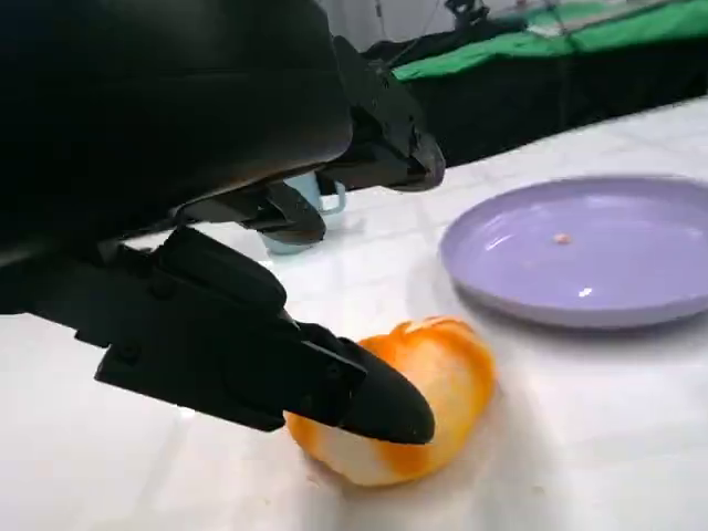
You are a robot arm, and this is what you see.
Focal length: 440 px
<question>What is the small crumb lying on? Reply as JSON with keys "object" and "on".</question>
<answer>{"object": "small crumb", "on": "plate"}</answer>
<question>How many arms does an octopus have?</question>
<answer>Eight</answer>
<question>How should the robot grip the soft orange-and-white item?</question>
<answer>Gently, without squeezing hard</answer>
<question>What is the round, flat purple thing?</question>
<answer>A plate</answer>
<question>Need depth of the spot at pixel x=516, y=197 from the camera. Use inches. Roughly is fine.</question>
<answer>Roughly 15 inches.</answer>
